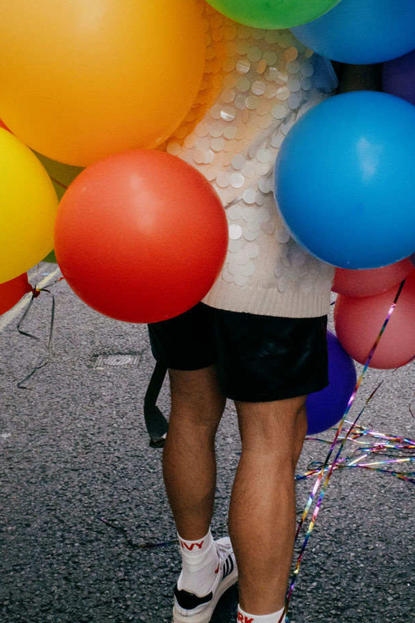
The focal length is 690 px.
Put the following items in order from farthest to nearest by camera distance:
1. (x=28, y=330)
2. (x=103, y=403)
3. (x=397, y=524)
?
(x=28, y=330) → (x=103, y=403) → (x=397, y=524)

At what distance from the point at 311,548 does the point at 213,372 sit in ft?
2.50

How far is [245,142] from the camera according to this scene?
1.15 m

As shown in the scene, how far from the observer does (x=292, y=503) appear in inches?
53.4

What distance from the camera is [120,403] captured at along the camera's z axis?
2.93m

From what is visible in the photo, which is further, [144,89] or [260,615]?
[260,615]

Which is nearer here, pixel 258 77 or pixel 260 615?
pixel 258 77

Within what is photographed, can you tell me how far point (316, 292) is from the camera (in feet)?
4.05

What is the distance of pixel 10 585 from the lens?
1892mm

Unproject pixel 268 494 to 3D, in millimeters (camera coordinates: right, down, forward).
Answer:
(117, 342, 1317)

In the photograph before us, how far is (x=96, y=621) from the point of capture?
175 centimetres

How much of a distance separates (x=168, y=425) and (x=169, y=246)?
85 cm

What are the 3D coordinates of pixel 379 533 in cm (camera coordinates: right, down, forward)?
(50, 64, 200)

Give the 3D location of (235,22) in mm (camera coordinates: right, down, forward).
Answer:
(45, -470, 1086)

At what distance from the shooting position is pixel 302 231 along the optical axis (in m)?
1.04

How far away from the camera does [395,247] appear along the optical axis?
3.24 ft

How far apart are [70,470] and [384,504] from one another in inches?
41.7

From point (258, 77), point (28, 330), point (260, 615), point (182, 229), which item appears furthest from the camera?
point (28, 330)

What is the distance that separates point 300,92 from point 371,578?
131 cm

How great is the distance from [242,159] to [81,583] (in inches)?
50.2

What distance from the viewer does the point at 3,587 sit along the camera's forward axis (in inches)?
74.3

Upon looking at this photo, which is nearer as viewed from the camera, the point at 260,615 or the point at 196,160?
the point at 196,160

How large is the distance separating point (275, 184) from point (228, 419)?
1.79 m
